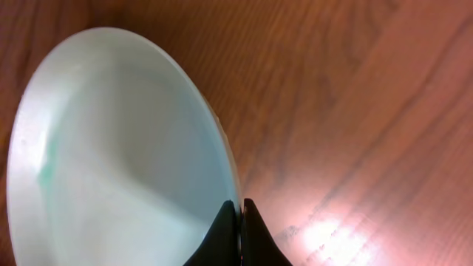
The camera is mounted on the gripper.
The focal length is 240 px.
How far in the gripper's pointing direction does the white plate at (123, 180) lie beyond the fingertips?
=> 3.5 cm
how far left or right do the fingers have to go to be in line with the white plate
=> Left: 6.0 cm
